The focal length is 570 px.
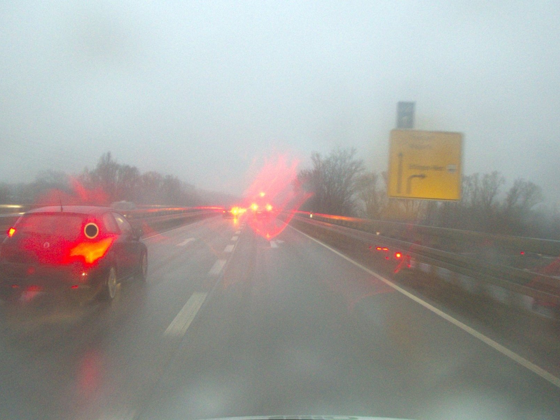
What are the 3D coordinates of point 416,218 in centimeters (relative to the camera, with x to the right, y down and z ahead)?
(462, 28, 1911)

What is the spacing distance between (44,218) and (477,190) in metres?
15.2

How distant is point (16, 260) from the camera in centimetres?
700

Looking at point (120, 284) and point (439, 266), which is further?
point (439, 266)

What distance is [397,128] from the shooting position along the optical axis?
19.1 meters

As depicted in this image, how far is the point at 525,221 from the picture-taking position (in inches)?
723

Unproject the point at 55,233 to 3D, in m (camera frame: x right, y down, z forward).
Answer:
(-2.86, 0.29, 7.23)

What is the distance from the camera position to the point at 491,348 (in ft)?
20.8

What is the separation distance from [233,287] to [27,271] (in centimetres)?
441

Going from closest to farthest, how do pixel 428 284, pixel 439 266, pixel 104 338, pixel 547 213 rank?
pixel 104 338
pixel 428 284
pixel 439 266
pixel 547 213

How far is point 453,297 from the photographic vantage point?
369 inches

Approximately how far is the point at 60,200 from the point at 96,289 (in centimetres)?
121

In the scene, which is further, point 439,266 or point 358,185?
point 358,185

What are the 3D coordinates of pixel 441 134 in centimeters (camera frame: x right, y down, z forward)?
(544, -243, 1902)

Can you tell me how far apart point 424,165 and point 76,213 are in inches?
549

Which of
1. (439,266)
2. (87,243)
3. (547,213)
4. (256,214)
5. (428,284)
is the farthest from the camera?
(256,214)

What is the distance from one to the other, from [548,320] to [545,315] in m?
0.78

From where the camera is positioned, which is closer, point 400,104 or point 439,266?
point 439,266

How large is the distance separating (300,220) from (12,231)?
31.1 m

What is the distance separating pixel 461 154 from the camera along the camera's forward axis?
748 inches

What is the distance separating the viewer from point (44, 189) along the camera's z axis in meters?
7.20

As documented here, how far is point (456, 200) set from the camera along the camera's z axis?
1901 cm

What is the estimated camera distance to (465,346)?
21.1ft
